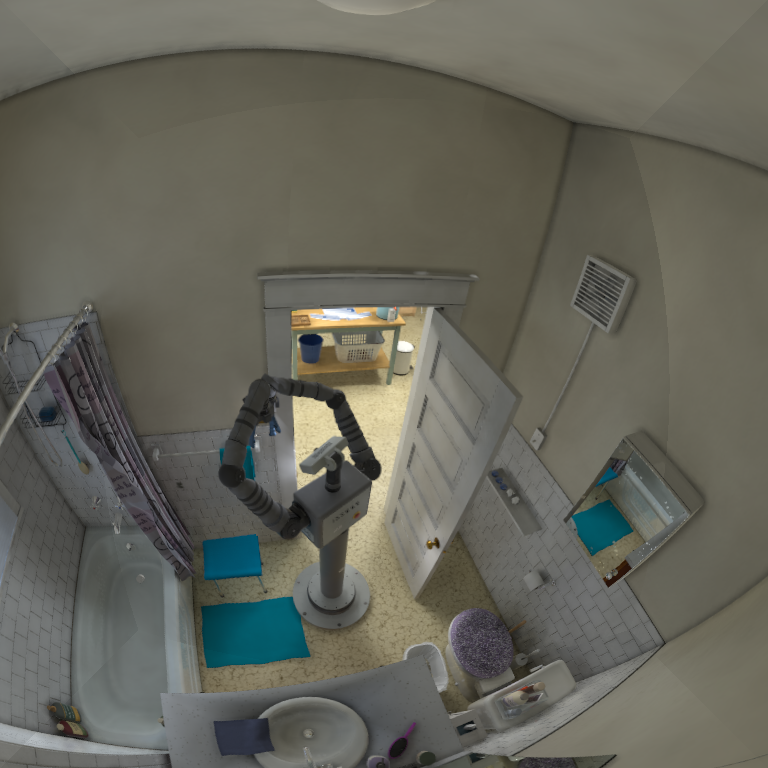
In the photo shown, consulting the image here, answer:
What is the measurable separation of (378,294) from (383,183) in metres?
0.49

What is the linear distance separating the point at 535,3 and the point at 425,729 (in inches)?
89.88

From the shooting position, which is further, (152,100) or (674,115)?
(152,100)

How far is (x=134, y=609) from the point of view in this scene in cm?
175.4

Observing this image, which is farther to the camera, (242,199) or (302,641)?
(302,641)

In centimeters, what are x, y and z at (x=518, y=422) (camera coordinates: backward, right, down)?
(-205.9, 80.2, 22.9)

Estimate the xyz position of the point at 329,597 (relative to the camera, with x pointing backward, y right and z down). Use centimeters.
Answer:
(-209.4, -35.9, 140.6)

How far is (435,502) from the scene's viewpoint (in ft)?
6.23

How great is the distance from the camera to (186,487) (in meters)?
1.92

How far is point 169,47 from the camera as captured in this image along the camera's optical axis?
2.160ft

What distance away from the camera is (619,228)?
1228 millimetres

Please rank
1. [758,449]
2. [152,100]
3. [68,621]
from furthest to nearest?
1. [68,621]
2. [152,100]
3. [758,449]

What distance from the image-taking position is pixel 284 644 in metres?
1.89

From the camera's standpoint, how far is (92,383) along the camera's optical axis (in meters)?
1.14

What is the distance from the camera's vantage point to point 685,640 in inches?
31.31

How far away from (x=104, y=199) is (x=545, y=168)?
1.92 meters

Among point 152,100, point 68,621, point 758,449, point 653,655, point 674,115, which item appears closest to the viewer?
point 674,115

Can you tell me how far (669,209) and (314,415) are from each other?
11.401 ft

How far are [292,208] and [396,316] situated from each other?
2.67m

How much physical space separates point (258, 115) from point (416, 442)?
1791mm

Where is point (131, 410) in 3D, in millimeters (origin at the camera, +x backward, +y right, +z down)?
(-1515, -1265, 133)

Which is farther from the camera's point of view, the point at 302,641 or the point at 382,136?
the point at 302,641

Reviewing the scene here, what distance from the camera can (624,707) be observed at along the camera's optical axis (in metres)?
0.60
